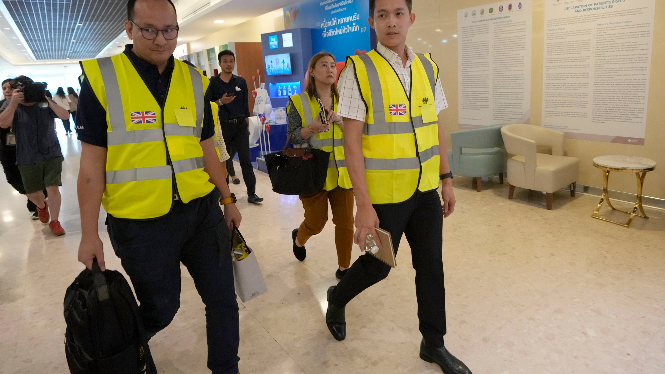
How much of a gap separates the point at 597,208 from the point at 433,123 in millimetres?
3127

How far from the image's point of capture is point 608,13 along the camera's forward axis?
448cm

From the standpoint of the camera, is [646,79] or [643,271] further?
[646,79]

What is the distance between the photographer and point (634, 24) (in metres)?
4.34

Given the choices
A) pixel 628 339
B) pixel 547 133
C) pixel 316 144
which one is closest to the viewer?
pixel 628 339

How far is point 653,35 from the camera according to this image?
4.24 metres

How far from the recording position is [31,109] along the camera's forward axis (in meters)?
3.96

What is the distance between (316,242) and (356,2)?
5588 mm

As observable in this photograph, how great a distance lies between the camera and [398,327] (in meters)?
2.43

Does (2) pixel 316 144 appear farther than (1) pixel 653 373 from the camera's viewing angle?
Yes

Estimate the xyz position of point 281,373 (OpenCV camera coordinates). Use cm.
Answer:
(-24, 89, 210)

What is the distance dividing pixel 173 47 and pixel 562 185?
170 inches

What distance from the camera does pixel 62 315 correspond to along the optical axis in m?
2.83

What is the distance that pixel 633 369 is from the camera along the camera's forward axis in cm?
203

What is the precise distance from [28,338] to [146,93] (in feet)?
6.30

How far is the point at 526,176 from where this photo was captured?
4.75 metres

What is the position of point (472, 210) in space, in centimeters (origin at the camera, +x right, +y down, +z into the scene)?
(144, 25, 462)

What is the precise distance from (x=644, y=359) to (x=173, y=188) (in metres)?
2.26

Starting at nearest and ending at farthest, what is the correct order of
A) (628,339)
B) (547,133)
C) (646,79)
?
(628,339)
(646,79)
(547,133)

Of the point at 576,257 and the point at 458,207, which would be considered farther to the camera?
the point at 458,207

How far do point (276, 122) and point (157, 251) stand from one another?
7.12m

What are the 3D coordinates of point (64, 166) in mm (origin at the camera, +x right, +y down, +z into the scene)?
(-5402, -405, 8815)

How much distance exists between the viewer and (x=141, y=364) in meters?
1.62
